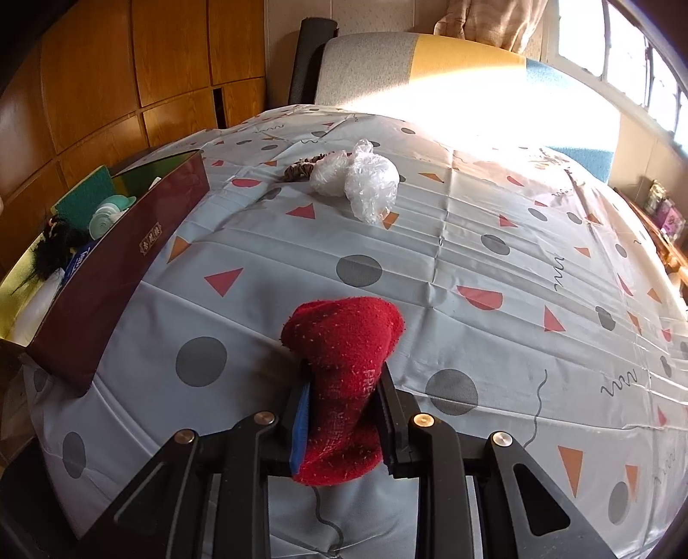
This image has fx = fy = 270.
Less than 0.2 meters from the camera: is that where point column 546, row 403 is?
Yes
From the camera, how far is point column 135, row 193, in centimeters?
Estimated at 27.2 centimeters.
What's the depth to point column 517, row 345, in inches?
Roughly 5.7 inches.
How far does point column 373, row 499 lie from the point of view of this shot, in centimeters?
It's about 8.9 centimeters away.
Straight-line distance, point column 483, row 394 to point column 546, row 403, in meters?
Best guess: 0.049 meters.
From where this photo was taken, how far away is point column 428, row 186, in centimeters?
The depth is 28.0 centimeters.
